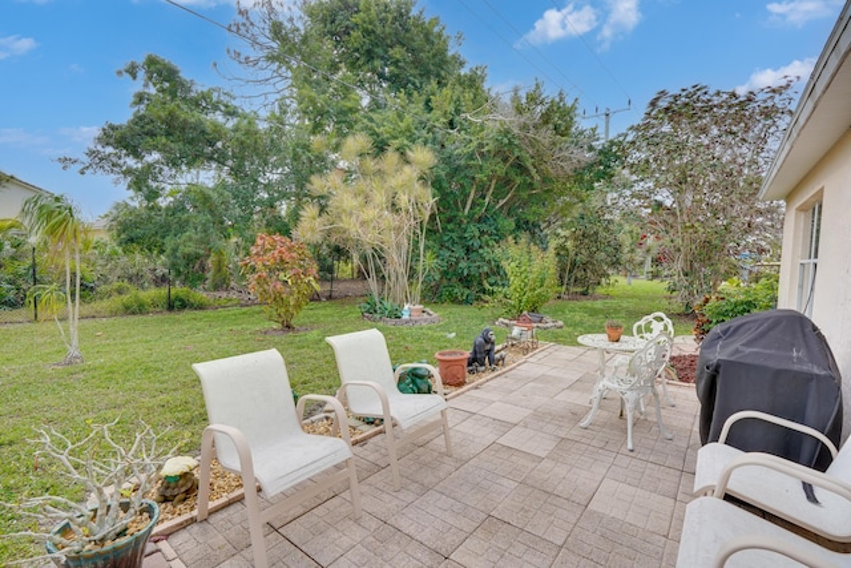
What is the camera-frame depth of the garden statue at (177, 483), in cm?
232.2
